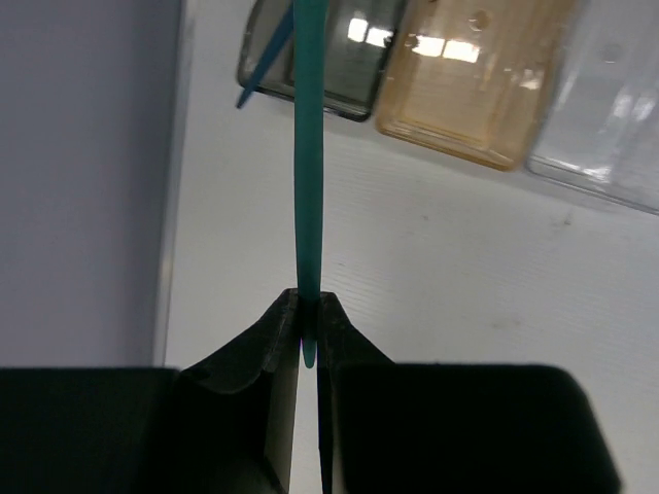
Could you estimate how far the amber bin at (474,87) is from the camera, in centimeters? about 26.2 centimeters
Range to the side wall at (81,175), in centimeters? about 26.8 centimeters
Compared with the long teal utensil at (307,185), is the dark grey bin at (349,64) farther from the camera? yep
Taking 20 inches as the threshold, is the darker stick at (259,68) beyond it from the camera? nope
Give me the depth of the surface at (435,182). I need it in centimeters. about 28.6 centimeters
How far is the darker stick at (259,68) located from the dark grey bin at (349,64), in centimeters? about 7.5 centimeters
